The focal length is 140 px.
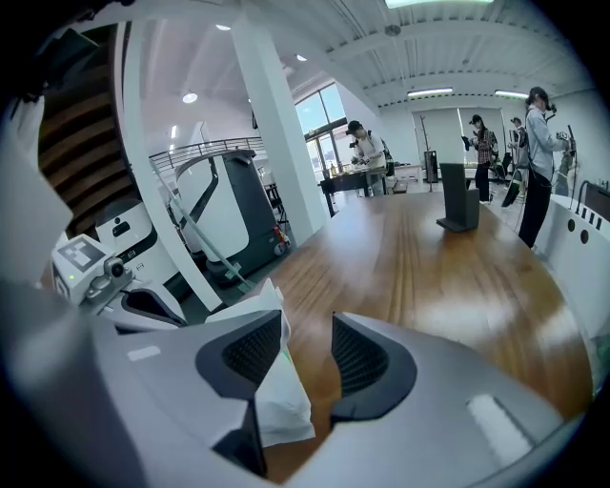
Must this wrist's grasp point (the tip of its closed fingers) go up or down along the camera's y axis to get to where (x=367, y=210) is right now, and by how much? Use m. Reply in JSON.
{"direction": "up", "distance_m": 0.181}

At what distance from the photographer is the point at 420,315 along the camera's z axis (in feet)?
0.478

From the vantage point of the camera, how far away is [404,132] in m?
3.694

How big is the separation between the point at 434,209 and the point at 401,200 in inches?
6.96

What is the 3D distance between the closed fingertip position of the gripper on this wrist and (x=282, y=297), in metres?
0.150

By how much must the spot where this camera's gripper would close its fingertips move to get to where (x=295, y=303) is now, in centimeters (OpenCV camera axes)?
(-1.3, 5.4, 12.5)

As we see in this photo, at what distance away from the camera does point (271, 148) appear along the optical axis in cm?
92.8

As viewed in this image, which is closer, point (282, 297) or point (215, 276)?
point (282, 297)

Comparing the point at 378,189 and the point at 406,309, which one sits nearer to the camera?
the point at 406,309

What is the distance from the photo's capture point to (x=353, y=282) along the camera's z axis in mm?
240

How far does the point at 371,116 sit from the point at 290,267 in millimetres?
6298

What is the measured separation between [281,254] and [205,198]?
0.813m

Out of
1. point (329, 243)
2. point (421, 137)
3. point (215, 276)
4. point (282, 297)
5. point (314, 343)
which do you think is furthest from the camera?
point (421, 137)

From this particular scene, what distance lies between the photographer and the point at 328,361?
136 millimetres

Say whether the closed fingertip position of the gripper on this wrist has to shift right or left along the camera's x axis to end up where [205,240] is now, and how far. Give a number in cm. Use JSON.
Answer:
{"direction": "left", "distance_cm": 56.6}

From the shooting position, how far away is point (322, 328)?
179mm

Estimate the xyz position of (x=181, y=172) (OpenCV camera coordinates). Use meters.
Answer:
(-0.919, -0.496, 0.784)

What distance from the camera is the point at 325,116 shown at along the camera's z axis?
4.978m

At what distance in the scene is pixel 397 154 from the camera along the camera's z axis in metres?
4.222

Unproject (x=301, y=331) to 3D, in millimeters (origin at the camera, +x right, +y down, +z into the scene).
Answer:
(-9, 127, 182)

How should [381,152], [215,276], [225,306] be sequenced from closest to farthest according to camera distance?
[225,306]
[215,276]
[381,152]

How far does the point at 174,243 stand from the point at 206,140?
7.413 metres

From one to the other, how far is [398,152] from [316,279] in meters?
6.040

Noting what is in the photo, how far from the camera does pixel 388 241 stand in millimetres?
318

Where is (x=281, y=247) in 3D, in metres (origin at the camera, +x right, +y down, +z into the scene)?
(-0.252, 0.062, 1.364)

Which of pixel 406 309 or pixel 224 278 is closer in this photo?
pixel 406 309

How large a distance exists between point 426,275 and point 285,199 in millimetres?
1064
